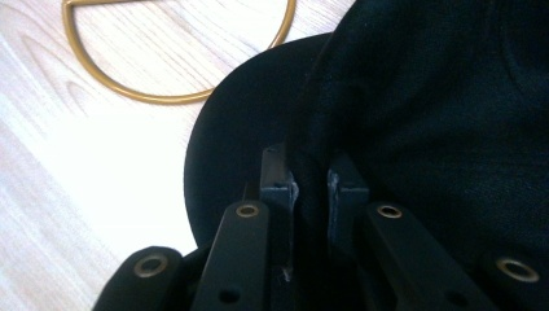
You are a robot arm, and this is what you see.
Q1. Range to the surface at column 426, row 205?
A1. About 5.3 in.

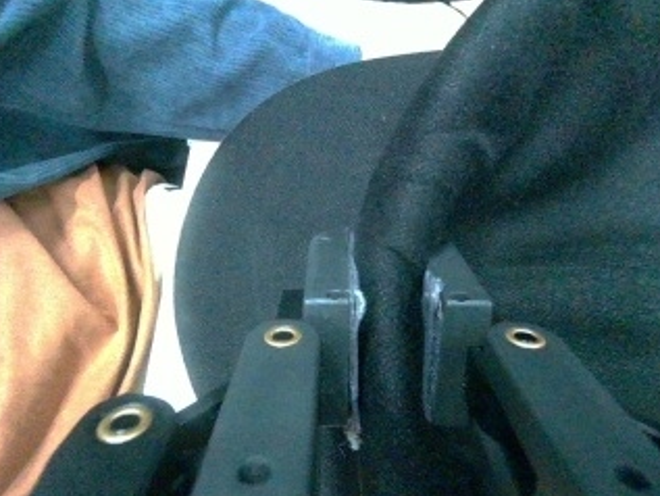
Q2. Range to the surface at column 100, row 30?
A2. About 11.7 in.

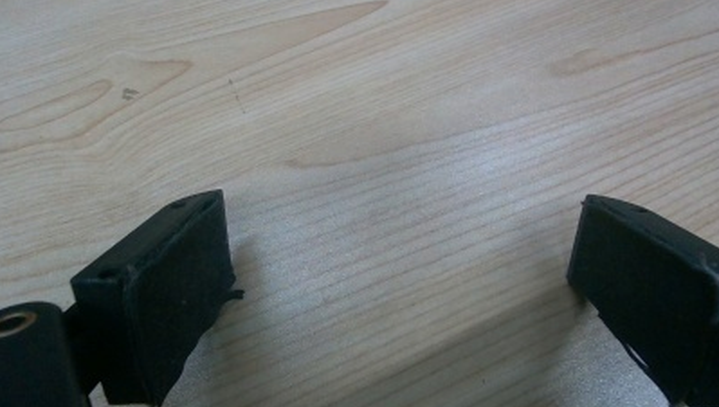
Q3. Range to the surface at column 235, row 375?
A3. About 4.2 in.

